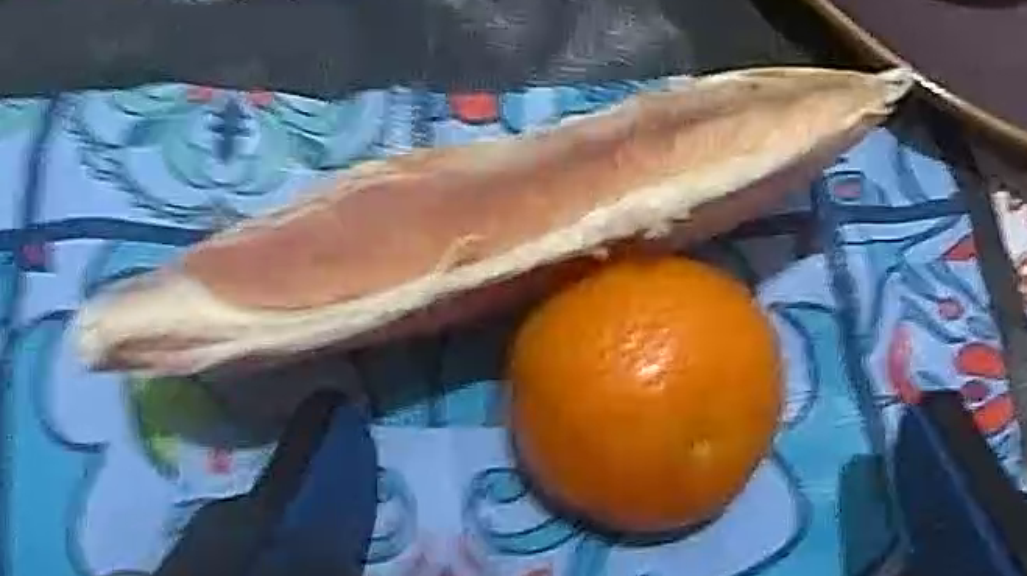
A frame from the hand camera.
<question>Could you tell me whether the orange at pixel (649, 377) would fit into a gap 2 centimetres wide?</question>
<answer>no</answer>
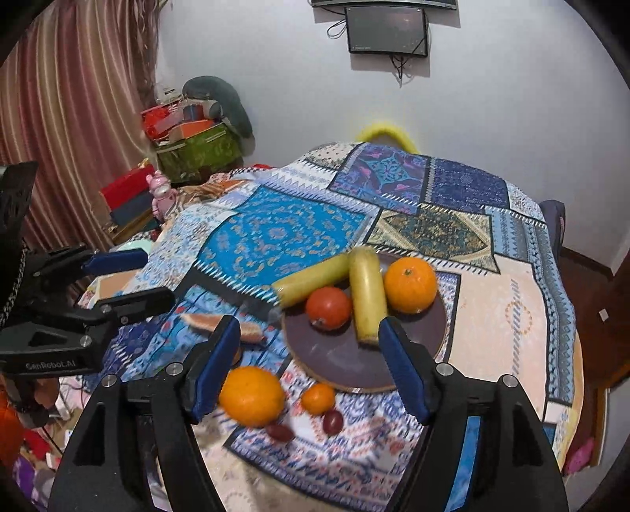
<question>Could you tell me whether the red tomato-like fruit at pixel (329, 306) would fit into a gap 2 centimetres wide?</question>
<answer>no</answer>
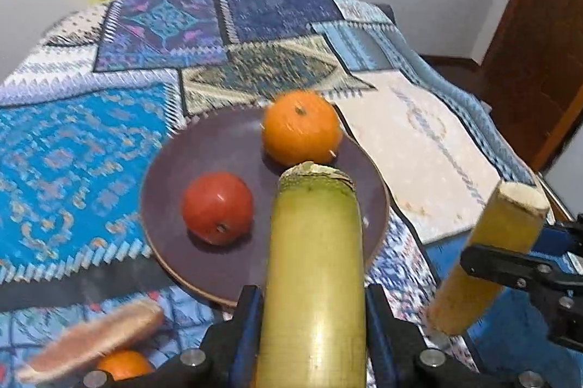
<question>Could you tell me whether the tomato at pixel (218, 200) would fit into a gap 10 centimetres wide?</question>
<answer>yes</answer>
